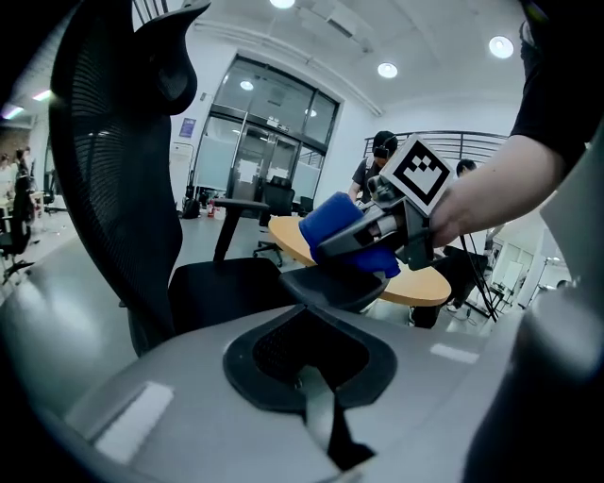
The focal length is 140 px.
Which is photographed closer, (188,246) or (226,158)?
(188,246)

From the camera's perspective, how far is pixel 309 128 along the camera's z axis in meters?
3.658

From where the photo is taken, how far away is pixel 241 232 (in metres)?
2.545

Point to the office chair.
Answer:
(113, 169)

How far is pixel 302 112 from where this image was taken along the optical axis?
3.379 metres

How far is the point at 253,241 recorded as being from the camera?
2.291 m

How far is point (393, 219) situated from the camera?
0.148 meters

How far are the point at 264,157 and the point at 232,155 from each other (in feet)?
2.686

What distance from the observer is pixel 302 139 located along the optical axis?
358.4 centimetres

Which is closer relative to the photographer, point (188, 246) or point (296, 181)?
point (188, 246)

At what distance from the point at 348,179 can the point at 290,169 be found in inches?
78.01

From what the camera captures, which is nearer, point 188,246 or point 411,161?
point 411,161

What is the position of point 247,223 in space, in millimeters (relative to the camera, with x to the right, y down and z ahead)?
(-1333, -316, 3233)

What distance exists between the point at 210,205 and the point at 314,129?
364.9cm

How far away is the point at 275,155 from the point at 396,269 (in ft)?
13.426

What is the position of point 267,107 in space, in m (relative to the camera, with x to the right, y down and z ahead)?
(-0.966, -3.440, 2.936)

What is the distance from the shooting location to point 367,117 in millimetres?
3822

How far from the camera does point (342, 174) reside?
168.65 inches
